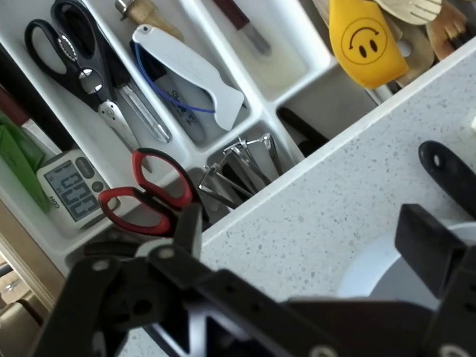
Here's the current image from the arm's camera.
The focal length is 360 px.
* **the timer @ (70, 189) grasp width:** 59 mm
* **the timer @ (70, 189) length:** 87 mm
* **distance from camera to the smiling yellow utensil @ (362, 44):** 397 mm
* **true distance the timer @ (70, 189) to the smiling yellow utensil @ (362, 44):** 361 mm
